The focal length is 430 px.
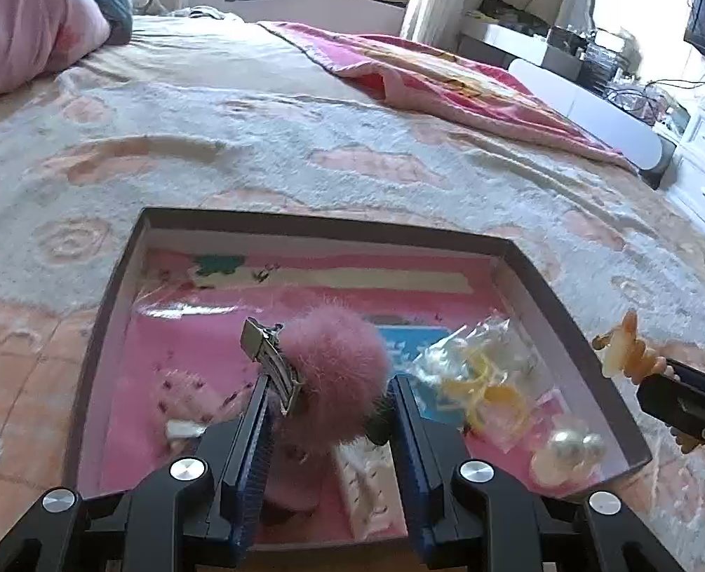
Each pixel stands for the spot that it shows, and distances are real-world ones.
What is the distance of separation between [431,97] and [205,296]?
60.7 cm

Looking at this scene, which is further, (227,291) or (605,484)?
(227,291)

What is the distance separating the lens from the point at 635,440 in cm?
21.2

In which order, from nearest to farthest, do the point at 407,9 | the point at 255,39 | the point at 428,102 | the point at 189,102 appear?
the point at 189,102 → the point at 428,102 → the point at 255,39 → the point at 407,9

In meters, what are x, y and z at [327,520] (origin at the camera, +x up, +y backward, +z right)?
(-0.099, -0.164, -0.010)

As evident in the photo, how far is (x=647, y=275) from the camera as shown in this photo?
471 mm

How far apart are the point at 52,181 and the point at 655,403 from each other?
478mm

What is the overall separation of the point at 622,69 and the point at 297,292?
240.1 cm

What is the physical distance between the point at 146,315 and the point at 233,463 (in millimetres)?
196

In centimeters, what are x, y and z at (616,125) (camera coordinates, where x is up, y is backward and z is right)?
(71.2, -157.4, 119.1)

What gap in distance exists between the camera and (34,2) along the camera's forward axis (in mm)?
430

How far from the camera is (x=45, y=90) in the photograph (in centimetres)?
48.4

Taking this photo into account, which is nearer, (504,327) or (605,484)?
(605,484)

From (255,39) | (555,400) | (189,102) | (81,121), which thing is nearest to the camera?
(555,400)

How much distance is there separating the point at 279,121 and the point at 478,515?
553mm

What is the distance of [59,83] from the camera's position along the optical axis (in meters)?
0.480

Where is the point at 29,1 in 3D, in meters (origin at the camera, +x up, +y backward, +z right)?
(0.453, -0.421, -0.500)

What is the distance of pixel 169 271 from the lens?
0.281 meters

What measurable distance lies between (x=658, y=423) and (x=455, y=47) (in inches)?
117.25

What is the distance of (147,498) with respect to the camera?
0.064 metres

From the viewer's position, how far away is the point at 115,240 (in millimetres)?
300

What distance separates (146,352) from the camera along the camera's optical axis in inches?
8.79

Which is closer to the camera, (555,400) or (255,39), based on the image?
(555,400)
